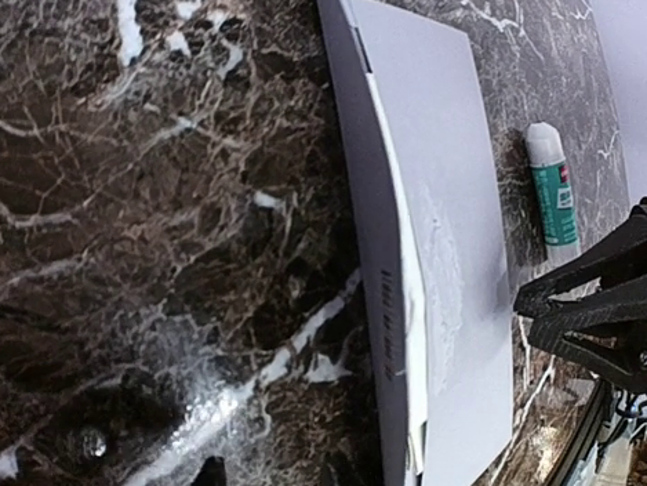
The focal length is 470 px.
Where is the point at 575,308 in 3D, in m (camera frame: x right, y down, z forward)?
(0.106, 0.028, 0.179)

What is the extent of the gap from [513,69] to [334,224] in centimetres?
19.8

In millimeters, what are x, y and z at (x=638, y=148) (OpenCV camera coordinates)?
(473, -132, 593)

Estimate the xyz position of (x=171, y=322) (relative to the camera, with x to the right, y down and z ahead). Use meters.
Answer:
(-0.036, 0.019, 0.107)

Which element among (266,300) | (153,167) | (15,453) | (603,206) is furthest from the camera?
(603,206)

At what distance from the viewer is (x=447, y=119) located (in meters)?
0.197

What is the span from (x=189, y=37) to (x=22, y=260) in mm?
69

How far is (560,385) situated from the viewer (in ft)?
1.055

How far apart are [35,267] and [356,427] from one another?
114 millimetres

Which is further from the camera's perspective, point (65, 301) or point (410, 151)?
point (410, 151)

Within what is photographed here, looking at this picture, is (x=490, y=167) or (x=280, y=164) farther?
(x=490, y=167)

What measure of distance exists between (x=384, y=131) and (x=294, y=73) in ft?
0.107

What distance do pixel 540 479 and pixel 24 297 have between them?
35.7 cm

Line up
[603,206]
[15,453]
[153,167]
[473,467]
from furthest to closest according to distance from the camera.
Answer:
[603,206]
[473,467]
[153,167]
[15,453]

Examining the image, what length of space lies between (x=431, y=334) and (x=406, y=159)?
0.219 feet

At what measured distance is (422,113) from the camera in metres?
0.182

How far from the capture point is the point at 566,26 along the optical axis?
0.403 metres

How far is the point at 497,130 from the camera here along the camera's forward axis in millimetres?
240

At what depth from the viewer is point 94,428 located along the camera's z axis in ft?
0.301

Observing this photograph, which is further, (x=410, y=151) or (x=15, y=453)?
(x=410, y=151)

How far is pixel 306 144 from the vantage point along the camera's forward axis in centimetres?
13.9

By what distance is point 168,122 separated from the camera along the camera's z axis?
0.107m

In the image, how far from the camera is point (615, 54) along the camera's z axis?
1.919 ft
